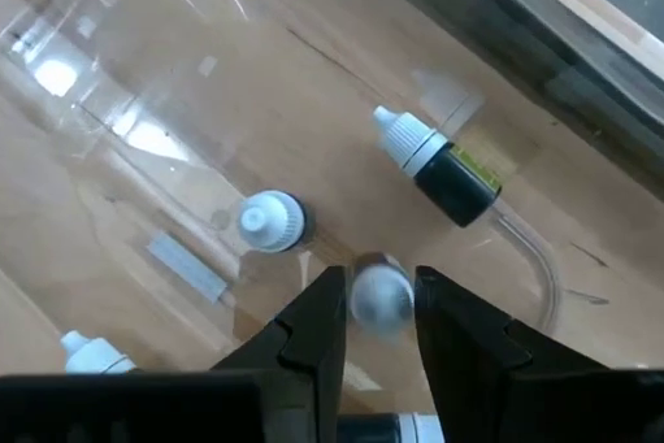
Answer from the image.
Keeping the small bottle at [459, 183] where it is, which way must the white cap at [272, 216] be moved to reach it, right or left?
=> Right
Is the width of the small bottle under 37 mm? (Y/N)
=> Y
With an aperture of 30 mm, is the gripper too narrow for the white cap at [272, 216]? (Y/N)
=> N
